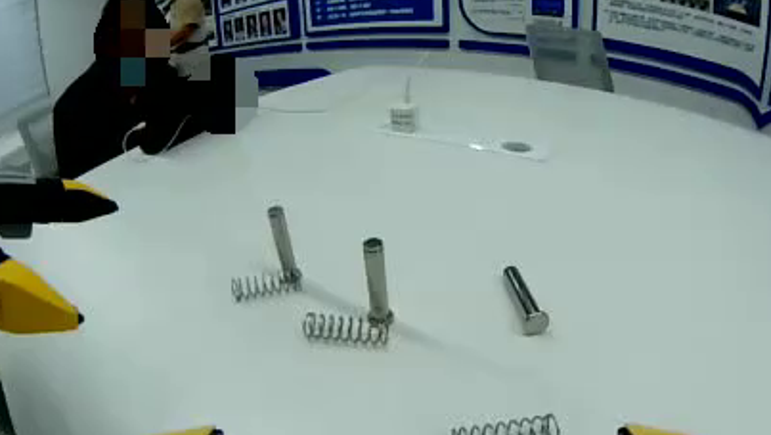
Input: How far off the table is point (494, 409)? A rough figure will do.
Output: Its height is 0 centimetres.
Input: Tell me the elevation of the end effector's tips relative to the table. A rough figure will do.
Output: The tips are 6 centimetres up.
